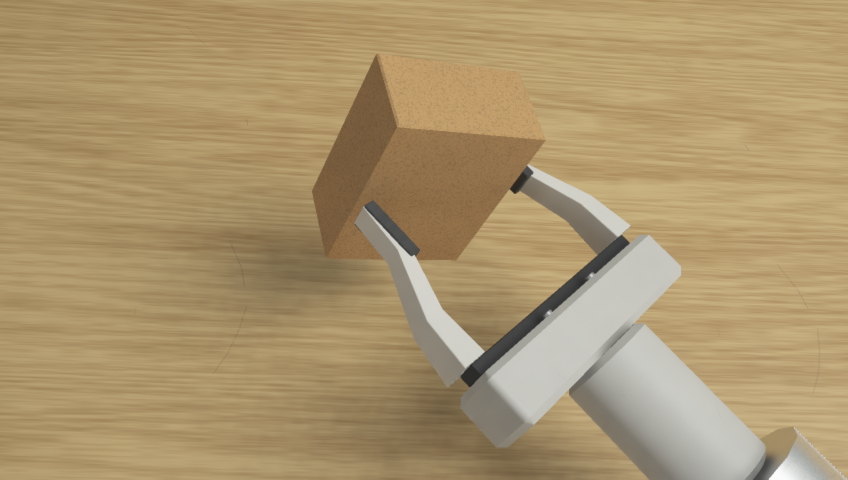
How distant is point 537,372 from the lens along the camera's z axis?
33.0cm

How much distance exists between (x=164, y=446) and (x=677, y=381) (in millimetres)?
247

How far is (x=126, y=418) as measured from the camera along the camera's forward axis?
43.4 cm

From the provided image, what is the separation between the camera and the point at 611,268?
0.379 metres

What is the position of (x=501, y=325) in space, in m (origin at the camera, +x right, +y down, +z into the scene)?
(0.043, 0.047, 0.479)

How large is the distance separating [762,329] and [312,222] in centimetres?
26.3

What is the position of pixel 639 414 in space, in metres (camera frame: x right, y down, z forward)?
(0.085, 0.069, 0.342)

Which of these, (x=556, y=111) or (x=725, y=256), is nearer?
(x=725, y=256)

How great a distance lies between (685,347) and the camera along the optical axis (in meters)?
0.480

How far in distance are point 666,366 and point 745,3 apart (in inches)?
15.54

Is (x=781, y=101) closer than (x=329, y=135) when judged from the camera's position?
No

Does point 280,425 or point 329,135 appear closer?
point 280,425

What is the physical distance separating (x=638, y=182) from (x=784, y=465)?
0.248 meters

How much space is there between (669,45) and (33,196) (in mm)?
427

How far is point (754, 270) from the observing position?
1.678 feet

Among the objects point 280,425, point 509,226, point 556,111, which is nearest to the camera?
point 280,425

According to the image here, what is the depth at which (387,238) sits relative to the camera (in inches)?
13.84

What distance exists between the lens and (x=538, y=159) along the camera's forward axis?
21.45 inches

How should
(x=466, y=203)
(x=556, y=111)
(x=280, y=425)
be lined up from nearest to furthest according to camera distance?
(x=466, y=203)
(x=280, y=425)
(x=556, y=111)

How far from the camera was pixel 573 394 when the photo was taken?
1.177 feet

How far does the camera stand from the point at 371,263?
49.4 centimetres

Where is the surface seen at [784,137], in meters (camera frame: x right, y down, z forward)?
(0.237, -0.067, 0.571)

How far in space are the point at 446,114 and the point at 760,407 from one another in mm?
250
